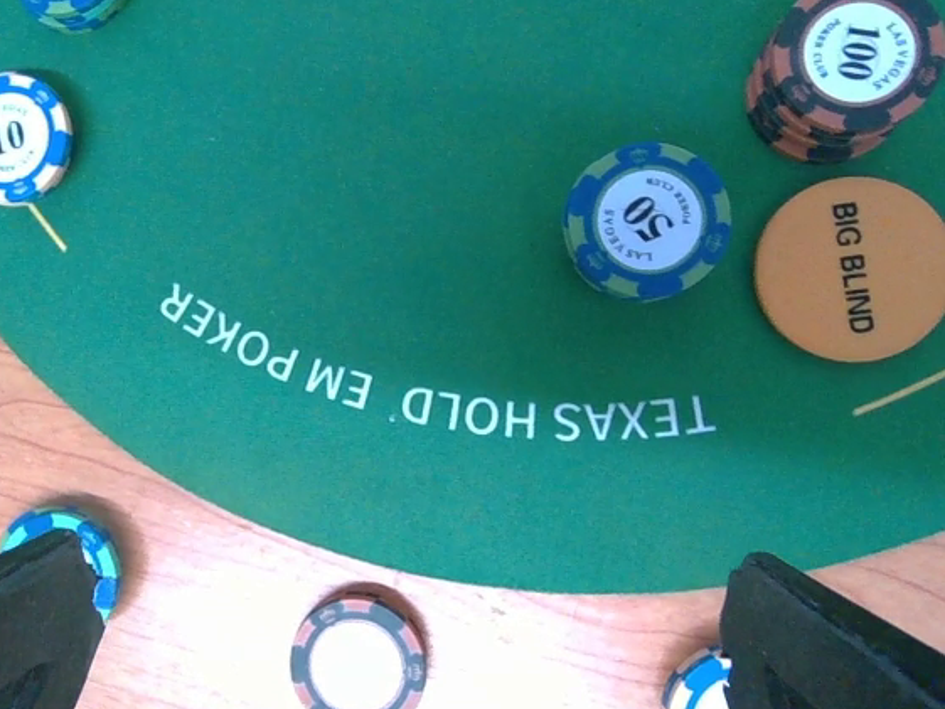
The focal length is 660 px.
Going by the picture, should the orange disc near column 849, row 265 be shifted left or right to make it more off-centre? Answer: right
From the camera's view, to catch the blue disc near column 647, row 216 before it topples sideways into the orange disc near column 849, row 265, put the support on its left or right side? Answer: right
